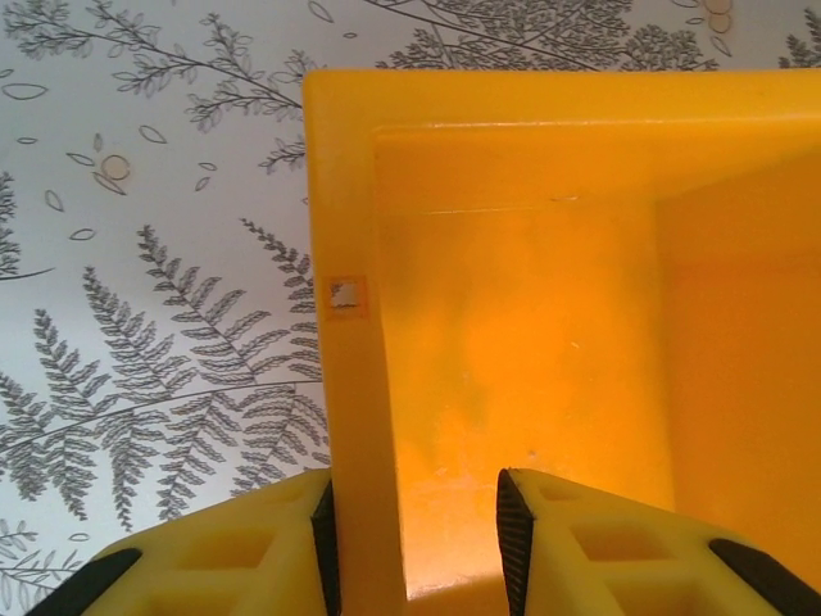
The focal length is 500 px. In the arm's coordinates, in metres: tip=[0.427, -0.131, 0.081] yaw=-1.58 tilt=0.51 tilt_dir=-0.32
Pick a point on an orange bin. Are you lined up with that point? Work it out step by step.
Orange bin: at (568, 263)
Where the gripper would land: (390, 426)
Error right in the image ~ 0.060 m
Error up in the image ~ 0.051 m
Image right, in the arm's axes = (cos(yaw), sin(yaw)) = (cos(-1.58), sin(-1.58)) = (-0.009, -1.000)
Image up, in the arm's axes = (-sin(yaw), cos(yaw)) = (1.000, -0.009)
Move = error right * image right + error up * image up = 0.060 * (-0.009, -1.000) + 0.051 * (1.000, -0.009) = (0.050, -0.060) m
Target = tip + move = (0.427, -0.131) + (0.050, -0.060) = (0.477, -0.191) m
Length of the move = sqrt(0.050**2 + (-0.060)**2) = 0.078 m
Lined up (within 0.02 m)? 0.078 >= 0.02, so no
